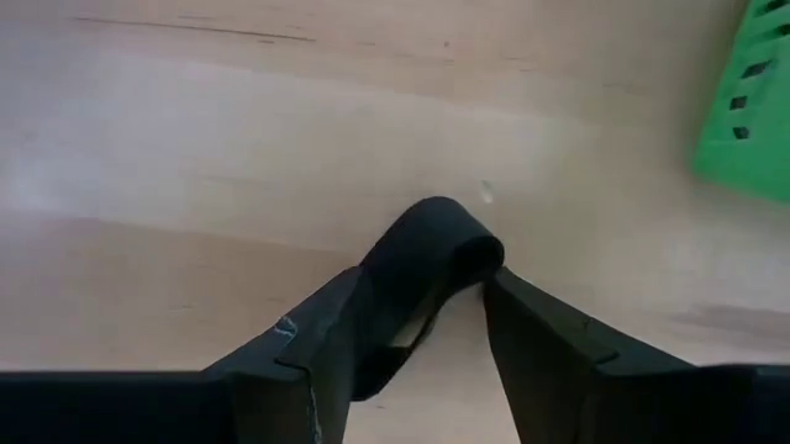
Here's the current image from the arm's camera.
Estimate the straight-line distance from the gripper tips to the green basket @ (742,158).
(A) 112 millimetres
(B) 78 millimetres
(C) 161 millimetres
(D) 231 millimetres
(B) 78 millimetres
